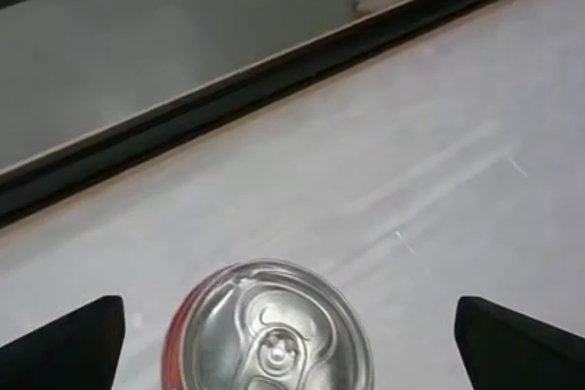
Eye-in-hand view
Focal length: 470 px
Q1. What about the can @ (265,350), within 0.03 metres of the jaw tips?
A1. yes

